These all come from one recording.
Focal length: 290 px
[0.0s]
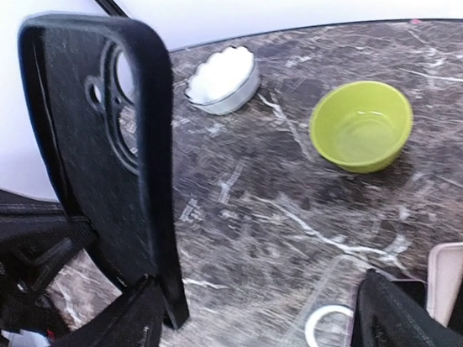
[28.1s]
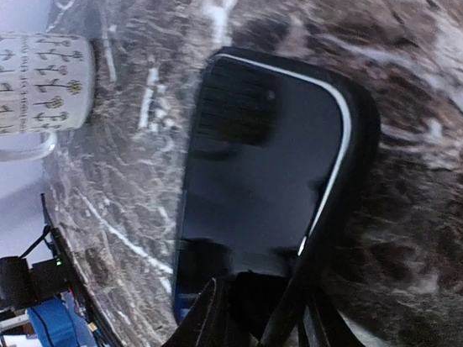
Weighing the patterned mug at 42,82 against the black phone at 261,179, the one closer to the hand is the black phone.
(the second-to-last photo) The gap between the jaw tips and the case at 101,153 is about 75 millimetres.
